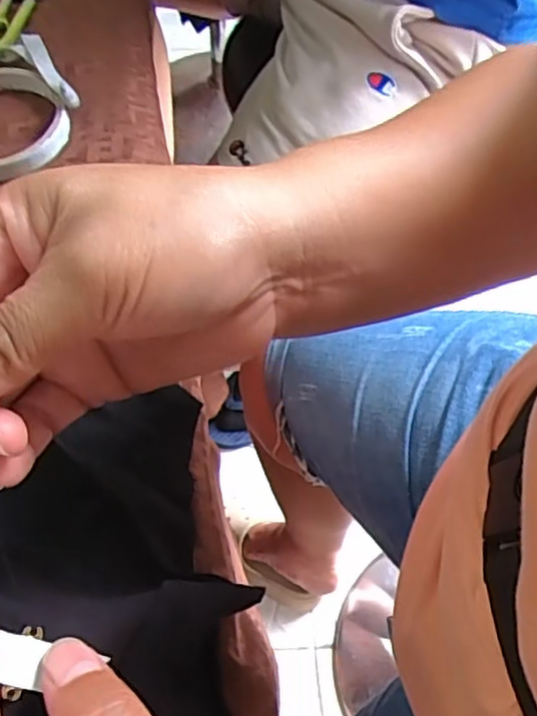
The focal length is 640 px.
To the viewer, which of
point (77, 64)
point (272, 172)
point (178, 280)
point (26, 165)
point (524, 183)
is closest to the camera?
point (178, 280)

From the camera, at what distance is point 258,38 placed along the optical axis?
824 mm

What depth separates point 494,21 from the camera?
1.899 ft

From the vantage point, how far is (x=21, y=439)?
0.166 m

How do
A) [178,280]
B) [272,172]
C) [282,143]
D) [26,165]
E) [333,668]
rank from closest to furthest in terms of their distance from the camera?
[178,280] < [272,172] < [26,165] < [282,143] < [333,668]

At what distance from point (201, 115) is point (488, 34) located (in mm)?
906

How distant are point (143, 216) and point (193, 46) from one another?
5.083 ft

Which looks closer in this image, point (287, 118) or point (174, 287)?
point (174, 287)

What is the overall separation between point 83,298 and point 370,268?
96 millimetres

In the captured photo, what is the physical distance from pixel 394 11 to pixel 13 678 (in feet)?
1.933

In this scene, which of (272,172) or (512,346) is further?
(512,346)

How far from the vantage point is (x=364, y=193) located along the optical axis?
20.1cm

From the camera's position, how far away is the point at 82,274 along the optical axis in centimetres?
15.8

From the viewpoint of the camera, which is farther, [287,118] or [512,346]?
[287,118]

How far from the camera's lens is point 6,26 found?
1.481 ft

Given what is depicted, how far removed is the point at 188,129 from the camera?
1.373 metres

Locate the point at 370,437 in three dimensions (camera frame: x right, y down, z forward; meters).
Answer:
(0.073, 0.057, 0.459)

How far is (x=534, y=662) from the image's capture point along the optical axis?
0.657 ft

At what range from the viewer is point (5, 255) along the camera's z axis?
17.5 centimetres

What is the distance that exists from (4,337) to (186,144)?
1265 mm

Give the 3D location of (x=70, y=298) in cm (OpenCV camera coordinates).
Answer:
(-4.9, -1.4, 15.9)

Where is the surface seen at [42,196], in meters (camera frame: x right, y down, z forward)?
(-0.060, -0.042, 0.173)

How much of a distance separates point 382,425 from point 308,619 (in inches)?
21.53
